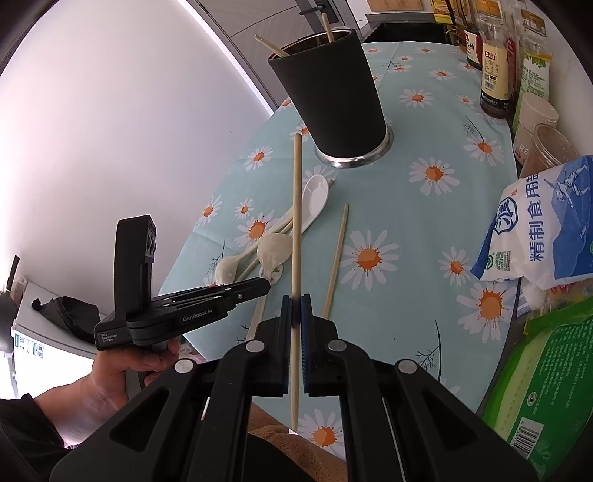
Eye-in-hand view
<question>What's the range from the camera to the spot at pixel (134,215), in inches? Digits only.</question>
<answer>45.0</answer>
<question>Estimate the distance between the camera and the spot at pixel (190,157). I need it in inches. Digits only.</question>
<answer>52.0</answer>
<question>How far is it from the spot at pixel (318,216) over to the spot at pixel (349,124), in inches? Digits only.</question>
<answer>4.5</answer>
